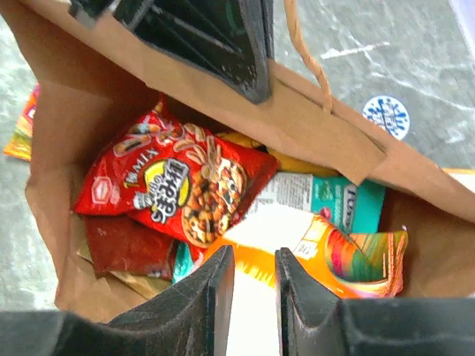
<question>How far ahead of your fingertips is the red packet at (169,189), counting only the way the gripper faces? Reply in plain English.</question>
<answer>9.0 cm from the fingertips.</answer>
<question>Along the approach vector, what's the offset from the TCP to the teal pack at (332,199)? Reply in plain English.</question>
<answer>11.2 cm forward.</answer>
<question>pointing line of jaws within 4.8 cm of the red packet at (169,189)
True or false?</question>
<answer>false</answer>
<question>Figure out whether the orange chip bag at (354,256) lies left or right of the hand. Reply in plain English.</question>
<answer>Should be right.</answer>
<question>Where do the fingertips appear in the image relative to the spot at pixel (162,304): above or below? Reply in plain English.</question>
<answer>In the image, the fingertips are above the spot at pixel (162,304).</answer>
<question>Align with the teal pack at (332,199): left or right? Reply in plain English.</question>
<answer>From what I can see, right.</answer>
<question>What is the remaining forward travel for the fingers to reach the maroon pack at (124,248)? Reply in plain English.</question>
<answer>It's 6.1 cm.</answer>
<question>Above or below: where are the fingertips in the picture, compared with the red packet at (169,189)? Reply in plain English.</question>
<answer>The fingertips appear below the red packet at (169,189) in the picture.</answer>
